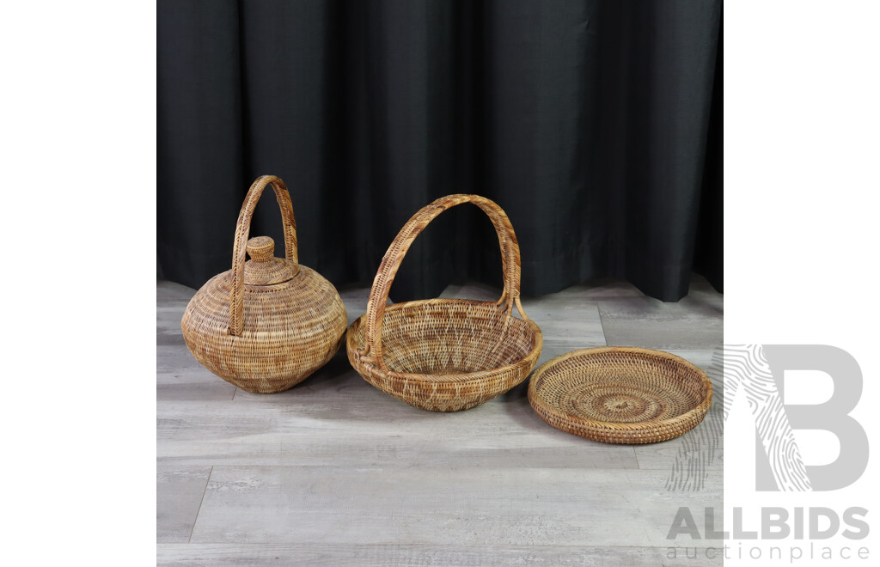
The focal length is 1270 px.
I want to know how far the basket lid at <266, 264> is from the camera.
2.30m
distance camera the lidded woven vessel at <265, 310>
2.26m
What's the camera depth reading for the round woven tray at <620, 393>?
2.37m
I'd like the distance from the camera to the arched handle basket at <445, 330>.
2.53m
